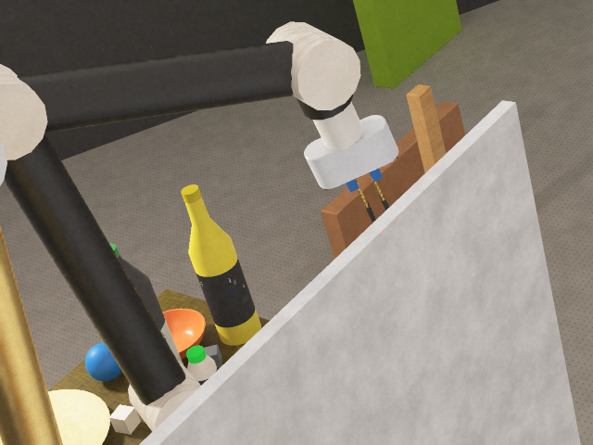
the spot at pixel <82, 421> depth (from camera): 2.12 meters
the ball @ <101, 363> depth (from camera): 2.17 meters
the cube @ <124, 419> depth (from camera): 2.05 meters
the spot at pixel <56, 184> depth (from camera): 1.67 meters
